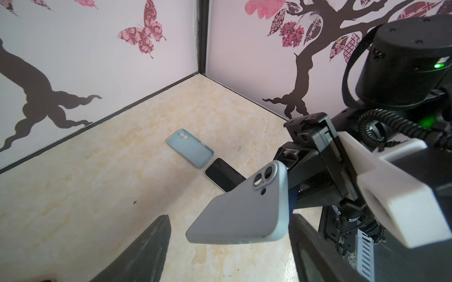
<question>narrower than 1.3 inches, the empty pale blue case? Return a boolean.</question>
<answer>false</answer>
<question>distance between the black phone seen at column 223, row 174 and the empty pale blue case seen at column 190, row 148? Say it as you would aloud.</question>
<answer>five inches</answer>
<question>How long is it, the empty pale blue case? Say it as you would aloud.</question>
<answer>six inches</answer>
